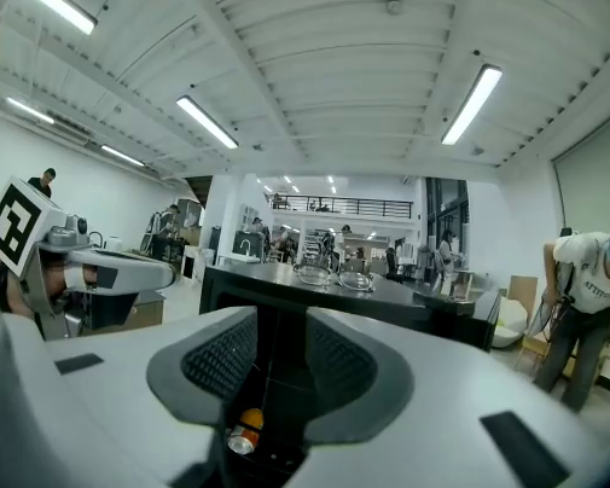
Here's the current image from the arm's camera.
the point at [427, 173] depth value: 2.85 m.
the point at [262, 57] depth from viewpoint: 1.24 m.
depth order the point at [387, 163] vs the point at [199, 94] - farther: The point at [387, 163].
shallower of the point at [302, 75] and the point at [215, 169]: The point at [302, 75].
